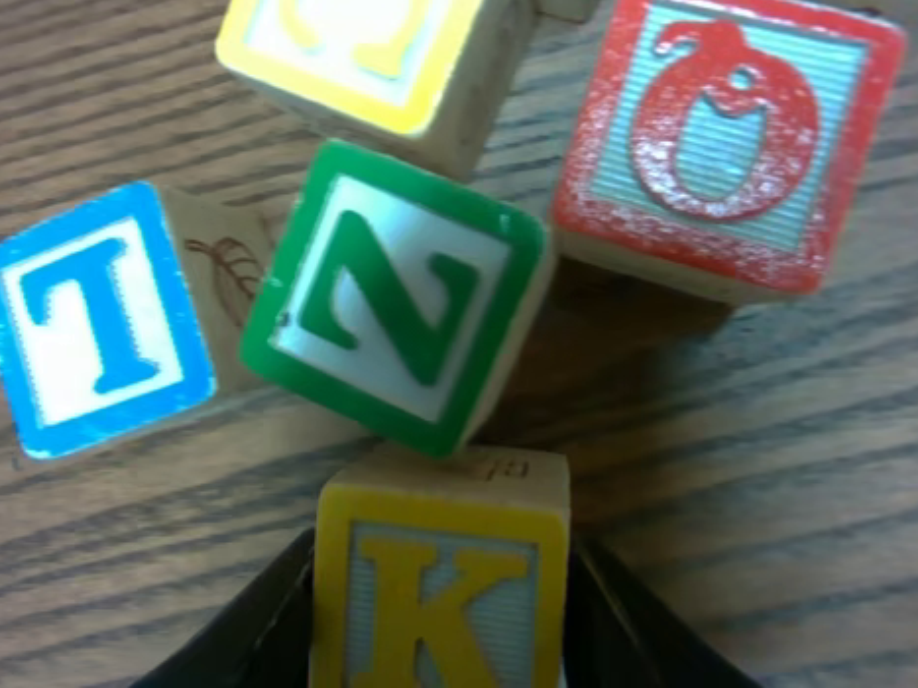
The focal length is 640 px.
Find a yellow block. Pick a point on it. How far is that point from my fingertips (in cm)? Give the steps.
Where the fingertips would meet: pixel (445, 566), depth ≈ 9.5 cm
Yellow block: pixel (441, 531), depth ≈ 7.4 cm
Ahead = object depth − fingertip depth = 7.4 − 9.5 = -2.1 cm
Right of the fingertips ≈ 0.0 cm
Down from the fingertips ≈ -1.2 cm
Total distance = √(ahead² + right² + down²) = √((-2.1)² + 0.0² + (-1.2)²) = 2.4 cm
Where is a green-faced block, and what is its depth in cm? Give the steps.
Pixel: (401, 293)
Edges: (277, 250), (516, 350)
Span in the image = √((516 − 277)² + (350 − 250)²) = 259 px
Physical span ≈ 3.1 cm
Depth = focal length × physical span ÷ span in the image = 640 × 3.1 ÷ 259 = 7.7 cm
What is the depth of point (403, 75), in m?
0.074
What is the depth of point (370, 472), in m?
0.082
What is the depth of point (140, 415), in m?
0.081
